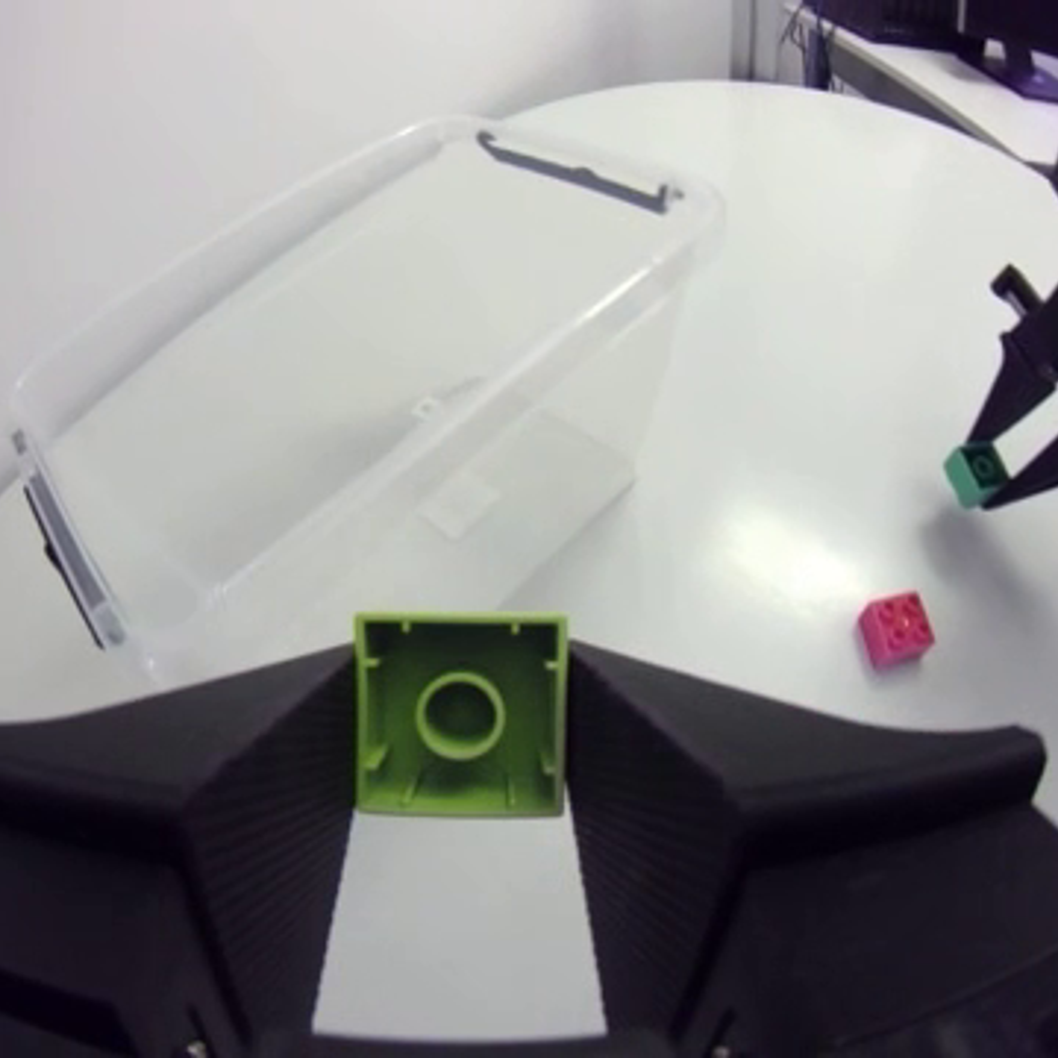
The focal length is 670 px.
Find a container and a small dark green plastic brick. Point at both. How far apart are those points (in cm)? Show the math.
Container: pixel (327, 436), depth ≈ 40.5 cm
Small dark green plastic brick: pixel (459, 671), depth ≈ 10.1 cm
Difference in the image plane ≈ 9.9 cm
Depth difference = 40.5 - 10.1 = 30.4 cm
Straight-line distance = √(difference in the image plane² + depth difference²) = √(9.9² + 30.4²) = 32.0 cm
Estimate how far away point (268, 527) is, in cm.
39.7
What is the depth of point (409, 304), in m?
0.389
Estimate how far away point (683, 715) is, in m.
0.062
